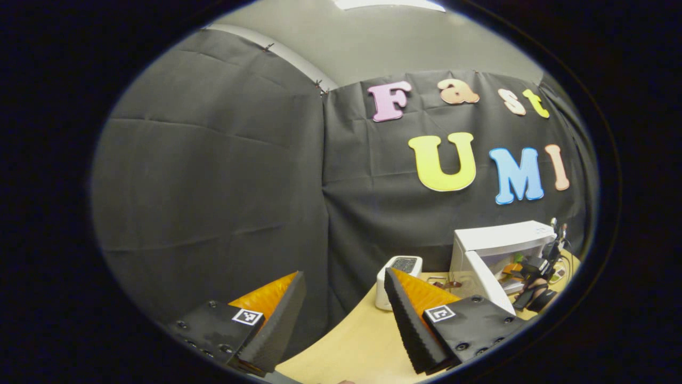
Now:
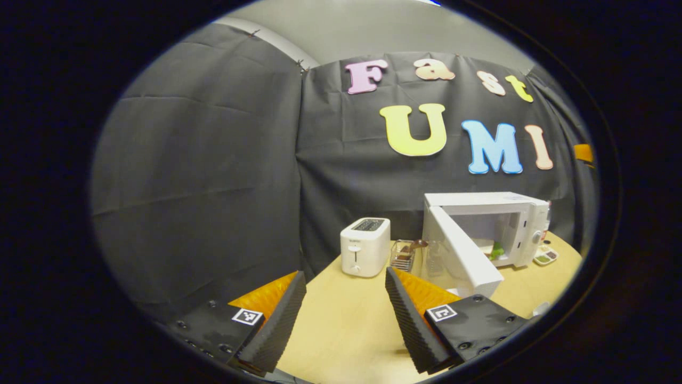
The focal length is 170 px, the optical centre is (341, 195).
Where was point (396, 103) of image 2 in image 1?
[424, 132]
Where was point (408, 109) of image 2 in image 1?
[437, 139]
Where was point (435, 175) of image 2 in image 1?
[464, 209]
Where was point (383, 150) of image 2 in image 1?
[414, 185]
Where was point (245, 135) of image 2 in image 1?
[270, 169]
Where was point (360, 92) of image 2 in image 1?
[386, 119]
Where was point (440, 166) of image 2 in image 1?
[469, 199]
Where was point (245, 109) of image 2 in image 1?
[267, 139]
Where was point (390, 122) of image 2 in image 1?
[419, 155]
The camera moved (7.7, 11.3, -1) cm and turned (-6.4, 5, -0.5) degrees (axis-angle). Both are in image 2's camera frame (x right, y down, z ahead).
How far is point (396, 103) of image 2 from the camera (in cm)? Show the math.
In image 1: (424, 132)
Lens distortion: too large to triangulate
Depth ~ 77.2 cm
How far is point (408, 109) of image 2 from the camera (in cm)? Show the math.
In image 1: (437, 139)
Lens distortion: too large to triangulate
Depth ~ 74.6 cm
